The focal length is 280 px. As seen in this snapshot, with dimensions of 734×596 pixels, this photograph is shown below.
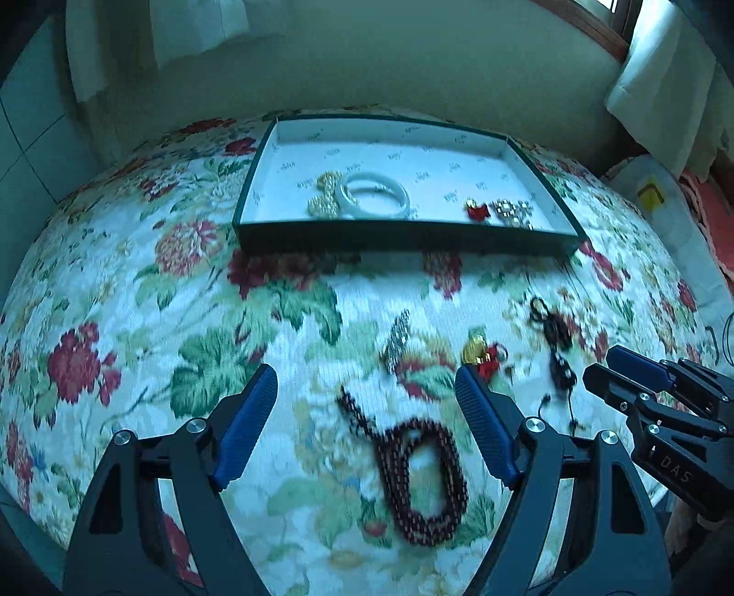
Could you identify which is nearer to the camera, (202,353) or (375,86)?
(202,353)

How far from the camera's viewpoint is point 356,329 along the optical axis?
185mm

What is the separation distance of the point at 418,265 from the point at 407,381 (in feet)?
0.310

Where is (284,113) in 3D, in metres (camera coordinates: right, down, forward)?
(-0.150, -0.332, 0.421)

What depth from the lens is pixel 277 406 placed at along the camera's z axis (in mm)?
152

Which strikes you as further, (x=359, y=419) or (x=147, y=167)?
(x=147, y=167)

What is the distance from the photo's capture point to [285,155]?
0.296 meters

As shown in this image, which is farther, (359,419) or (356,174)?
(356,174)

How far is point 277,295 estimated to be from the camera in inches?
7.59

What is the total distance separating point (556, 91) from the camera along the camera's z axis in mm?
429

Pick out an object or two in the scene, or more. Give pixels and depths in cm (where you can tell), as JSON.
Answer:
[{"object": "red-and-gold charm", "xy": [484, 355], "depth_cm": 17.3}, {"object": "dark red bead necklace", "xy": [420, 477]}, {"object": "gold ornament", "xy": [325, 195], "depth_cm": 24.0}, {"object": "white bangle", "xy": [379, 200]}, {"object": "red trinket", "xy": [477, 212], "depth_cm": 25.4}, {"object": "green-walled tray", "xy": [404, 239], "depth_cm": 21.2}]

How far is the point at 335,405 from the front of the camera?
0.156m

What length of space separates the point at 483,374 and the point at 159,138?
2.063 feet

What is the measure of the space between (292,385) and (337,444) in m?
0.045

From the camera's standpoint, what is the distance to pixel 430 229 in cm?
20.5

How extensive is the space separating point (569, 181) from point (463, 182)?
0.267 meters

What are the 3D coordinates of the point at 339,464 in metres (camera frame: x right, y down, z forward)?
(-0.015, 0.094, 0.137)

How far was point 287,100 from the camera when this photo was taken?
454 mm
